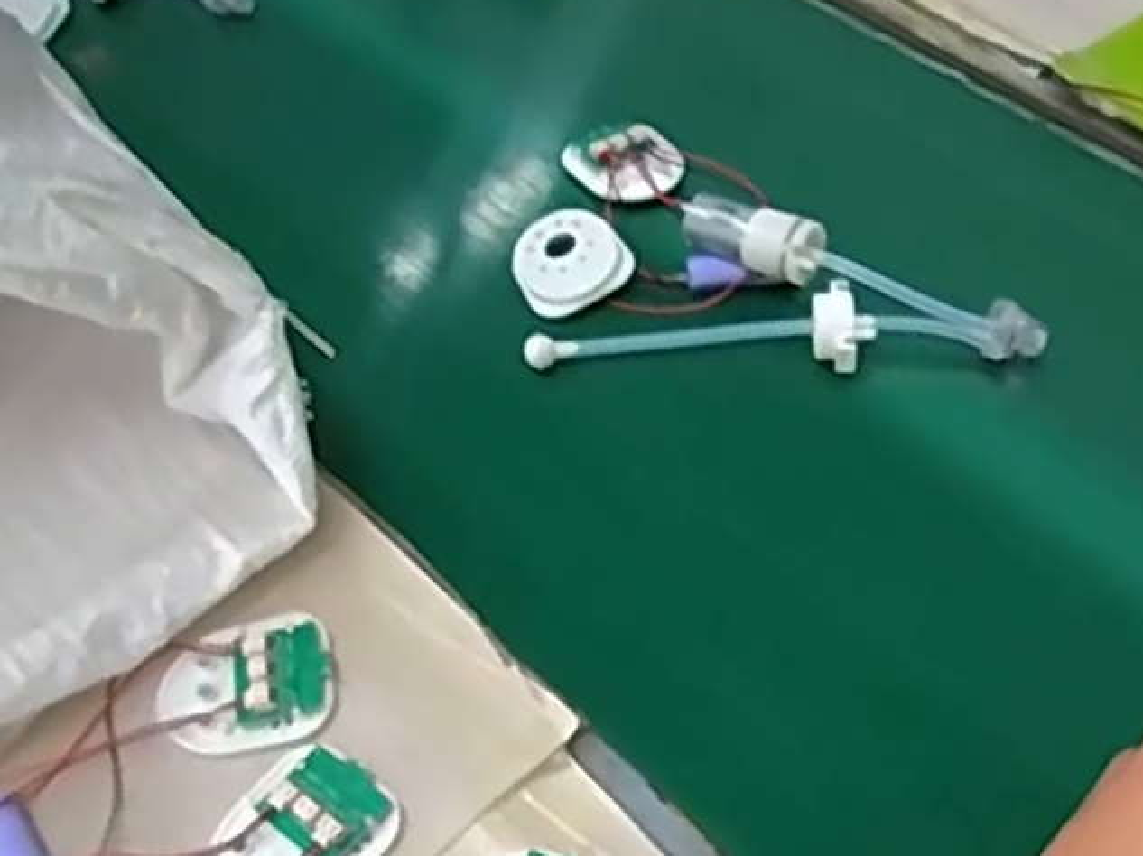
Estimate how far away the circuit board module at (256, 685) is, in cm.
46.0
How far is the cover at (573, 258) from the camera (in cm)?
60.5
